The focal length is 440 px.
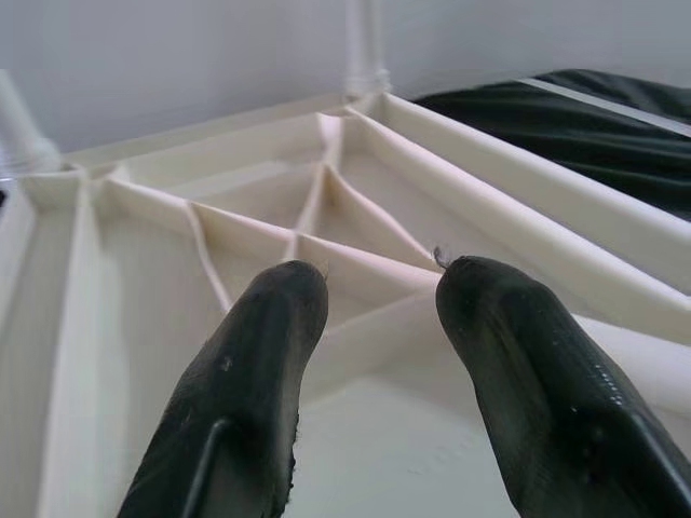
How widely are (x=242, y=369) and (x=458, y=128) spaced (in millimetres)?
355

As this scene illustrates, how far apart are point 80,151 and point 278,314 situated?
0.38m

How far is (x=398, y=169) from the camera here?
0.37m

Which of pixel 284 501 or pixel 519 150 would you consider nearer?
pixel 284 501

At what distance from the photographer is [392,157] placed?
14.93 inches

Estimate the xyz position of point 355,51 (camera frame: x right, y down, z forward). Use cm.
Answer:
(0.6, -20.4, 42.4)

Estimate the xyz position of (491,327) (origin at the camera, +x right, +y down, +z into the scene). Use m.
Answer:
(0.024, 0.011, 0.073)

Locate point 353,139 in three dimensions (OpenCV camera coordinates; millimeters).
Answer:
(4, -112, 410)

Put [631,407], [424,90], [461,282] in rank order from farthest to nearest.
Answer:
[424,90]
[461,282]
[631,407]

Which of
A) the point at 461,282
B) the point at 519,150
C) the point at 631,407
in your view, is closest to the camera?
the point at 631,407

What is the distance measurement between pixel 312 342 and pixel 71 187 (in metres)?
0.34

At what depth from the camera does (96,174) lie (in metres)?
0.35

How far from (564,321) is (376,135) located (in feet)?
1.15

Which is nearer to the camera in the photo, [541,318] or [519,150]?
[541,318]

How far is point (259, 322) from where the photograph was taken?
6.7 cm

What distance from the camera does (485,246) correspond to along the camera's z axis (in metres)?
0.27

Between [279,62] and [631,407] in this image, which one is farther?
[279,62]

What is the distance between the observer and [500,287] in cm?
7.5

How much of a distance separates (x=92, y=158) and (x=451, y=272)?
368mm

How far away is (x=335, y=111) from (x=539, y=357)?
1.306 ft

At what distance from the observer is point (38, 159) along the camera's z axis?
341 mm

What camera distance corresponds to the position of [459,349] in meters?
0.09

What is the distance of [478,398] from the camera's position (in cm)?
8.2
